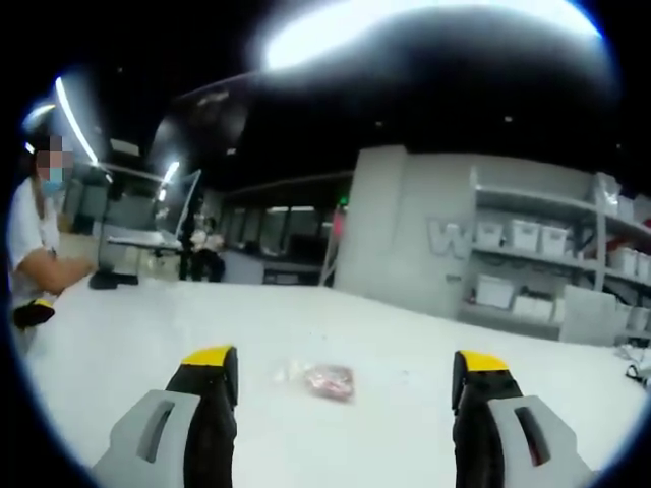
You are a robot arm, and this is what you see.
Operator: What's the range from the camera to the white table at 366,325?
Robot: roughly 2.0 feet
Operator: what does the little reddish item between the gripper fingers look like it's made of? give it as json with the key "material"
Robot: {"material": "plastic"}
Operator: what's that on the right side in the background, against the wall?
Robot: it's a shelving unit holding a bunch of white bins.
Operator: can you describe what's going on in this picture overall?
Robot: a gripper with two yellow-tipped fingers is reaching over a white tabletop with a small reddish packet-like item on it. a person in a white top and a face mask is at the left side of the table. behind them is an indoor workspace with a dark ceiling, bright lights and shelves of bins.
